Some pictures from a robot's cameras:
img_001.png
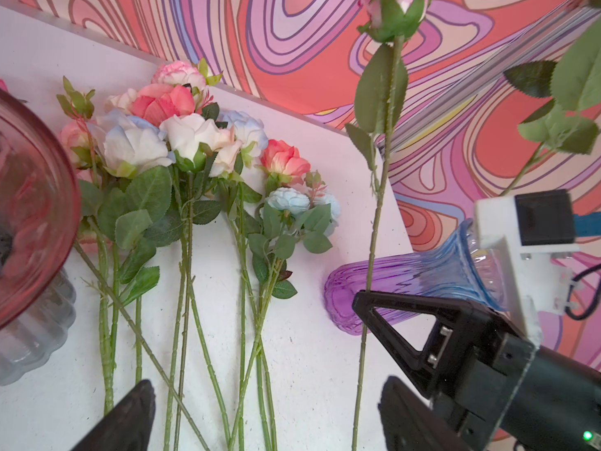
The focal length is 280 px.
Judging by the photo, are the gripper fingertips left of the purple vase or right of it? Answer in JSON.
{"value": "left"}
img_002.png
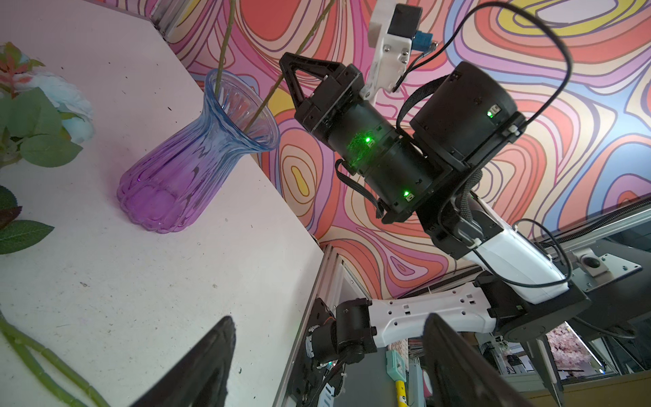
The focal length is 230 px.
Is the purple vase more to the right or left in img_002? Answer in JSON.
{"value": "left"}
